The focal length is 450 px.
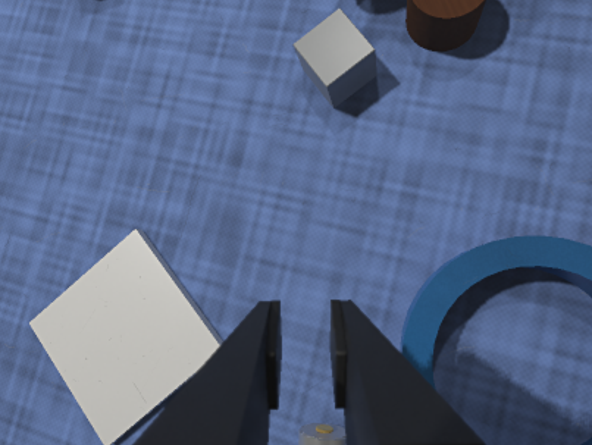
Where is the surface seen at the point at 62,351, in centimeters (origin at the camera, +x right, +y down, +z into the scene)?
(-11.4, 6.3, 22.2)

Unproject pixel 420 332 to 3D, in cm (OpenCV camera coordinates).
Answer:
(4.8, 4.2, 17.2)

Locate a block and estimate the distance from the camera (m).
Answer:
[337,58], 0.191 m

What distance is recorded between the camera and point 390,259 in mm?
201

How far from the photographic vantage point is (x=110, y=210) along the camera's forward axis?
233 mm

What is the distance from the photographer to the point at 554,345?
18.3 cm

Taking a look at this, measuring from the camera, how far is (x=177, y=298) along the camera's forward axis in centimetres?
21.3

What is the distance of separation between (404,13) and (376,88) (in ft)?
0.13

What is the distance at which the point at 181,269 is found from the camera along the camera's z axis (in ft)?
0.72

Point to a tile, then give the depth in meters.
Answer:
(125,337), 0.216 meters

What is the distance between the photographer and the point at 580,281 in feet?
0.57

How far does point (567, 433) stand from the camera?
0.587ft

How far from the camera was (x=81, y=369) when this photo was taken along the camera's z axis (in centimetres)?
21.9
